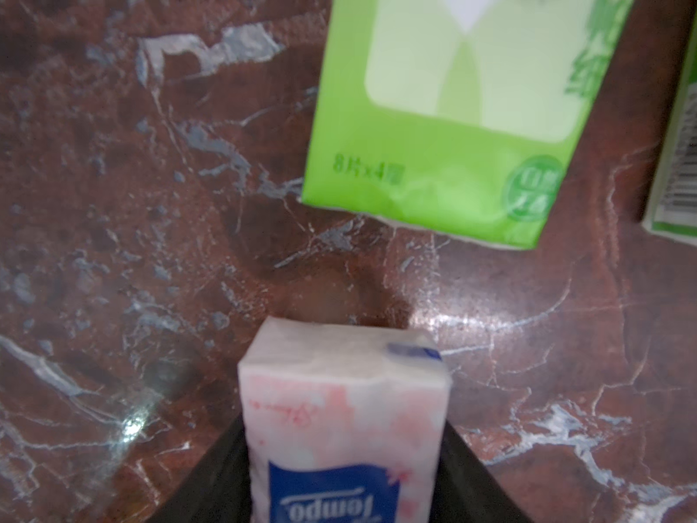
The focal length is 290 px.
Checking: how far is the surface at (437, 507) from my camera right now? Reply in plain English. -> That's 7.9 cm.
How far apart are the surface at (604, 117) and the surface at (656, 424) in real space, point to point? Reply in plain English. -> ~10.9 cm
How far into the scene is the surface at (244, 363), counting from the camera? Reply in plain English. -> 7.0 cm, roughly.
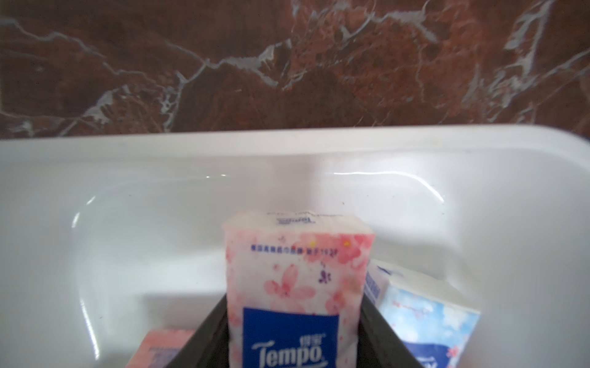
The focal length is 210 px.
Checking: how far is the surface at (68, 246) from my camera right now? Reply in plain English. -> That's 11.4 cm.
How far apart are the surface at (468, 303) and the surface at (80, 206) in real space, point to point? Reply in plain English. -> ~21.2 cm
How far into the scene is the surface at (408, 208), counting from the camera? Reply in plain English. -> 11.9 cm, roughly.
